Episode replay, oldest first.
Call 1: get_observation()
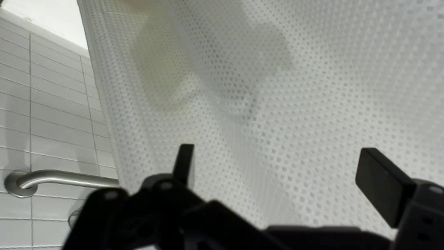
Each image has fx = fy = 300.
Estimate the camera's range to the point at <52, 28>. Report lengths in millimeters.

1401

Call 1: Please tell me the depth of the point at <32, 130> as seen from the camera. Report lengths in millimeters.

979

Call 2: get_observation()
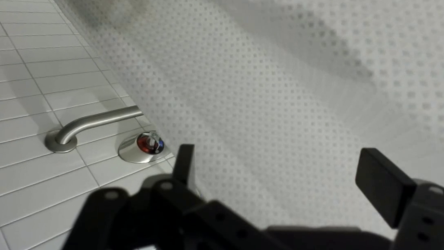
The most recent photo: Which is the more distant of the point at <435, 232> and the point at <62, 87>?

point at <62, 87>

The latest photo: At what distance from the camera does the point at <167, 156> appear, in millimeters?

986

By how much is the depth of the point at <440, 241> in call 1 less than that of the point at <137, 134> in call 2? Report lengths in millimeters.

919

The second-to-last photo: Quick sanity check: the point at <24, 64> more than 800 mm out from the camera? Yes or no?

Yes.

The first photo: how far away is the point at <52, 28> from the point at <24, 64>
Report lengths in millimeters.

333

